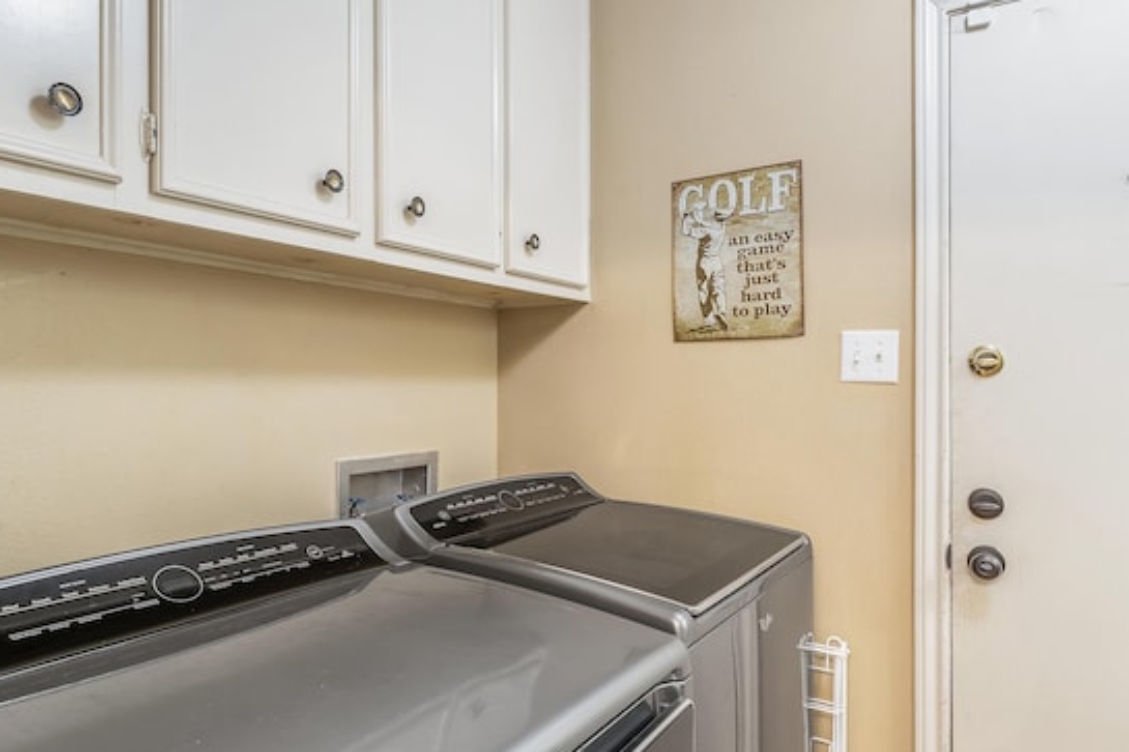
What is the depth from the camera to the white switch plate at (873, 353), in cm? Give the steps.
Opposite edges: (840, 356), (899, 356)
True size across the view ~ 12.9 cm
Size in the image = 899 - 840 = 59 px
Focal length ~ 660 px
Depth = focal length * true size / size in the image = 660 * 12.9 / 59 = 144.3 cm
